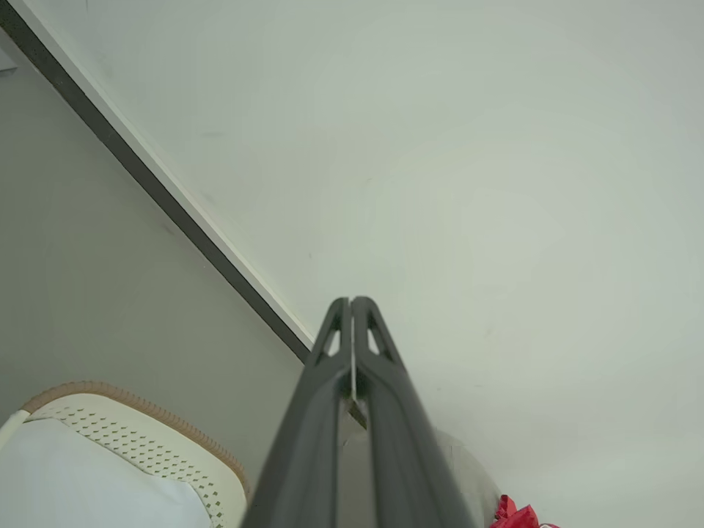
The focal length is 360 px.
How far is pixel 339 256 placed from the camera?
2.355 feet

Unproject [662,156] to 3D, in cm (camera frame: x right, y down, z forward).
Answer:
(48.8, -16.9, 55.9)

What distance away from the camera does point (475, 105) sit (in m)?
0.552

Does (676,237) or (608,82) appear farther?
(676,237)

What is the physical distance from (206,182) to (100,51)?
251 millimetres

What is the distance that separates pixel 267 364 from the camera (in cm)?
77.9

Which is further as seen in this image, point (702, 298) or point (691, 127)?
point (702, 298)

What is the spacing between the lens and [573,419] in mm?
906

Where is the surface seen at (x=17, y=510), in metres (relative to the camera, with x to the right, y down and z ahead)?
(-0.317, 0.234, 0.301)

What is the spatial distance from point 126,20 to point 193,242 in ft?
1.249

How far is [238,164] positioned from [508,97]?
449mm

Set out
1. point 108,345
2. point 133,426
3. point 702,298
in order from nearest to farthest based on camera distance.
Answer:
point 133,426, point 108,345, point 702,298

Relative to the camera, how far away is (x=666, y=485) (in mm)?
1008

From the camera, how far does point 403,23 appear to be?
1.659 ft

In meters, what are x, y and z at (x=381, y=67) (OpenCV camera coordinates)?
(0.044, -0.290, 0.537)

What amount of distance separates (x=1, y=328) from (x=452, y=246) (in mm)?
680

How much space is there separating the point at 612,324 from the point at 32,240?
1030mm

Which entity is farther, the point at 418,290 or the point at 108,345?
the point at 418,290

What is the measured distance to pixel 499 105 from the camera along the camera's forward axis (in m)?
0.548

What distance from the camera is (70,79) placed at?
1.865ft

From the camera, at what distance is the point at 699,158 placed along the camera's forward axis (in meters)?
0.553

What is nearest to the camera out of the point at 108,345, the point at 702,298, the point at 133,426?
the point at 133,426

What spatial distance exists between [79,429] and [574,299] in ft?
2.727
